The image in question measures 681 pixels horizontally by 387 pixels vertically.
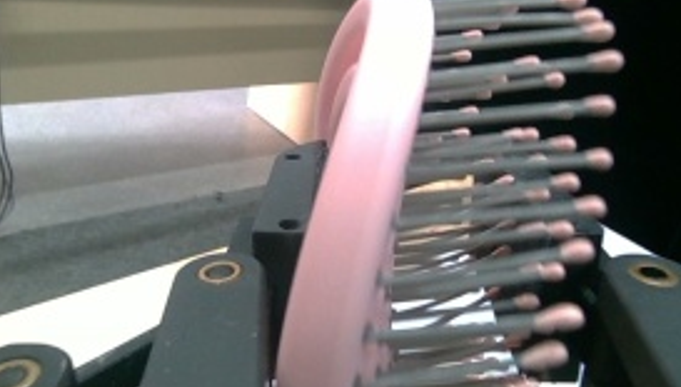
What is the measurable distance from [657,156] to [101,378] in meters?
1.222

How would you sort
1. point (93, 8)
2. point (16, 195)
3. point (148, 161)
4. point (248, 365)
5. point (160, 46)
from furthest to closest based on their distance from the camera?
point (148, 161) → point (16, 195) → point (160, 46) → point (93, 8) → point (248, 365)

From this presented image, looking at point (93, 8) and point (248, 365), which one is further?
point (93, 8)

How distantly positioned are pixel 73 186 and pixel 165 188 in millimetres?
261

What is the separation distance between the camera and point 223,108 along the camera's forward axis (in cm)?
222.9

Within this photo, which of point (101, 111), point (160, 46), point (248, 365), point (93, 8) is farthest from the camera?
point (101, 111)

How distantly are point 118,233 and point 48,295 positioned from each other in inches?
10.45

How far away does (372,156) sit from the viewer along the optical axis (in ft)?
0.223

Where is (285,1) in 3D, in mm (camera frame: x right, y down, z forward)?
(-159, -556, 1556)

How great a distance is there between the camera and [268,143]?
6.692 ft

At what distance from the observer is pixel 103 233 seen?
144.5cm

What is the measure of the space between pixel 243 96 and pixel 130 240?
1.093 metres

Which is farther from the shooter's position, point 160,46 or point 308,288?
point 160,46

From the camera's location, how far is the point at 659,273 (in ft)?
0.246

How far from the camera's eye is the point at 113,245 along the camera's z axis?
55.38 inches

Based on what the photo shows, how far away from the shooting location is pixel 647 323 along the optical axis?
0.065 meters

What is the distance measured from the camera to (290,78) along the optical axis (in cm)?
169.1

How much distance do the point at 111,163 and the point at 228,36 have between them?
0.599 m

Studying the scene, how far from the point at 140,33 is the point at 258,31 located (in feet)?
1.107

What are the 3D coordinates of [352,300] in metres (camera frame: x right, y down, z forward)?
(0.001, 0.013, 0.064)

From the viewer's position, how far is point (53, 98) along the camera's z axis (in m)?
1.289

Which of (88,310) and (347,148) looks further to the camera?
(88,310)

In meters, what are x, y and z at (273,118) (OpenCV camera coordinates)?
(-0.269, -0.300, 2.169)
